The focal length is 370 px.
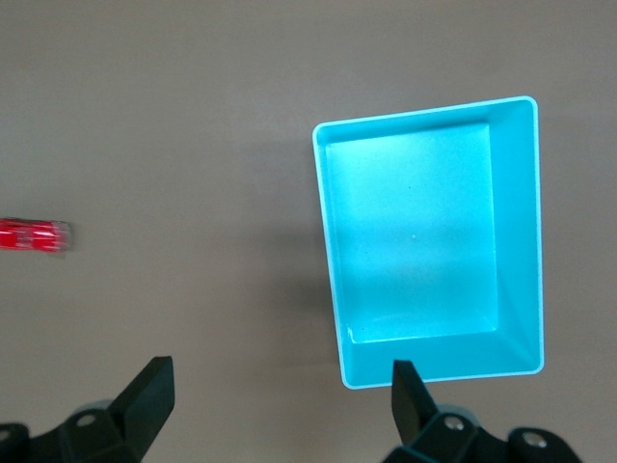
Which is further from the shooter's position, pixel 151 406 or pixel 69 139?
pixel 69 139

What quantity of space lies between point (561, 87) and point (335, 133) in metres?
0.30

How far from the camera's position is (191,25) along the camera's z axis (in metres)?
0.50

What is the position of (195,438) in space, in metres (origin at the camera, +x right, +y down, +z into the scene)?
(-0.187, 0.332, 0.598)

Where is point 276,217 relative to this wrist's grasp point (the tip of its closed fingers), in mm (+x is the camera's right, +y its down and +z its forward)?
(-38, -82, 368)

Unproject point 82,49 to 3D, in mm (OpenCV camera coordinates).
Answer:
(-315, -253, 509)

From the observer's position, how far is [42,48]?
512 millimetres

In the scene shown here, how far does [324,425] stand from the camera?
0.58 m

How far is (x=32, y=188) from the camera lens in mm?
547

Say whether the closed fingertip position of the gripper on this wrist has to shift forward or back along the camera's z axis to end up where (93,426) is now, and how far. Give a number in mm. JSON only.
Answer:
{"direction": "back", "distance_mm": 61}

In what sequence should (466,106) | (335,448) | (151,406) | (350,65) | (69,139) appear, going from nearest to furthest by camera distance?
(151,406) → (466,106) → (350,65) → (69,139) → (335,448)

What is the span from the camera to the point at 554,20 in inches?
18.48

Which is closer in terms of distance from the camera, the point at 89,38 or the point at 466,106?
the point at 466,106

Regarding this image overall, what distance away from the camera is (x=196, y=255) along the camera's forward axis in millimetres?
548

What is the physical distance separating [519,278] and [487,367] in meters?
0.12

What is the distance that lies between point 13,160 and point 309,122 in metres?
0.44

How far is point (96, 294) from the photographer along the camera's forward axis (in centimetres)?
56.8

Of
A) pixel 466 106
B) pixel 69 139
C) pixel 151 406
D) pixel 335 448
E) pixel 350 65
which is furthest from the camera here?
pixel 335 448

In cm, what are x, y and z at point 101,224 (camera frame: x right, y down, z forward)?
(-31.0, -1.3, 54.9)

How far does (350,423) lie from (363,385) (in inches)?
6.24

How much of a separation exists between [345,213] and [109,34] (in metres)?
0.41

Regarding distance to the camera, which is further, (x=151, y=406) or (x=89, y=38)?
(x=89, y=38)

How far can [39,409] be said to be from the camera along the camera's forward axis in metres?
0.61

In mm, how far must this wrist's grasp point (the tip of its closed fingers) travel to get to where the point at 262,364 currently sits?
435

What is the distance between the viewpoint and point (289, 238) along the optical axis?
53.6cm

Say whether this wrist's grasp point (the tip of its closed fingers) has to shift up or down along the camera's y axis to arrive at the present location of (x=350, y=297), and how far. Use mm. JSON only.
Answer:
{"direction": "down", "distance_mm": 35}

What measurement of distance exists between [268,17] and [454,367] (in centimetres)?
51.4
